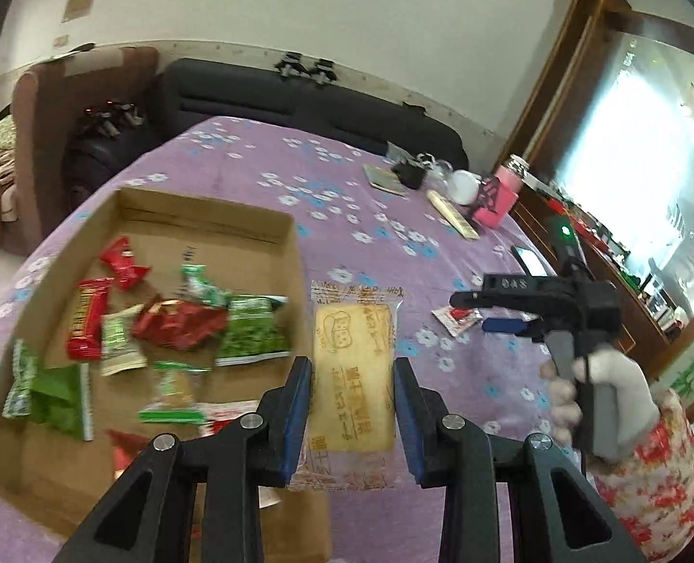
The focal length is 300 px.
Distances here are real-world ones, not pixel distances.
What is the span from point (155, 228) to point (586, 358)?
1.369 feet

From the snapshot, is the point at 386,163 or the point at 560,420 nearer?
the point at 560,420

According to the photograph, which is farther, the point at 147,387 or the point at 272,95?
the point at 272,95

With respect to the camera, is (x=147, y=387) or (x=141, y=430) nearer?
(x=141, y=430)

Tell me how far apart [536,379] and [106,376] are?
1.408 feet

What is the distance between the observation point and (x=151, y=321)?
0.16 m

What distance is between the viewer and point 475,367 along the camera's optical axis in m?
0.28

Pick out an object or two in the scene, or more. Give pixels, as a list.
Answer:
- clear-wrapped biscuit packet (353,379)

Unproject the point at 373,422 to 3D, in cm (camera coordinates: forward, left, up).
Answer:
(10.6, -1.0, -5.5)

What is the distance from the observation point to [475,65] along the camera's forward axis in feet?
4.46

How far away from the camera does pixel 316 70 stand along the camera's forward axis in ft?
4.21

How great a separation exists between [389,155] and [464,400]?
124.5cm

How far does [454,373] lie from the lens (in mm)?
266

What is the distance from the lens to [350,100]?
4.435 ft

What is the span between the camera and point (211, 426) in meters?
0.14

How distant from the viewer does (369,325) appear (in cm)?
12.5

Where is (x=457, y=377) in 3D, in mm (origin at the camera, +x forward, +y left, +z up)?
(262, -108, -93)

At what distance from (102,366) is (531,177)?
165.4 centimetres
